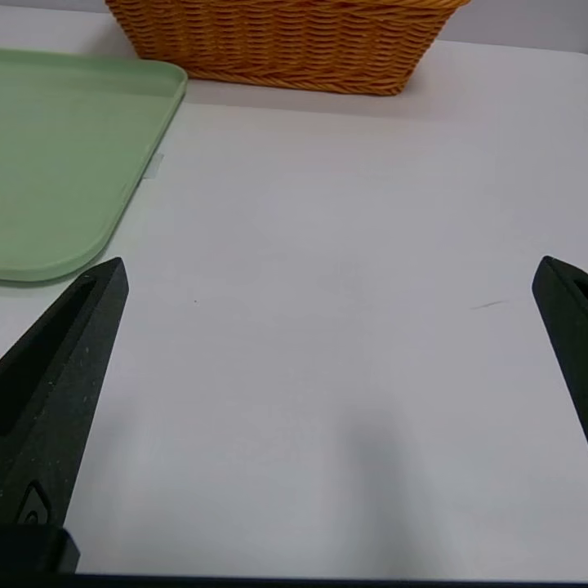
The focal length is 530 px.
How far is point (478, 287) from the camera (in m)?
0.271
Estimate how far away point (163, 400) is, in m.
0.210
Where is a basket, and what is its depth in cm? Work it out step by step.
Pixel: (334, 46)
Edges: (135, 47), (427, 47)
Apparent span = 427 − 135 = 292 px
True span ≈ 23.5 cm
Depth = focal length × true span ÷ apparent span = 530 × 23.5 ÷ 292 = 42.7 cm
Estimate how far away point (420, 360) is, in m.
0.232
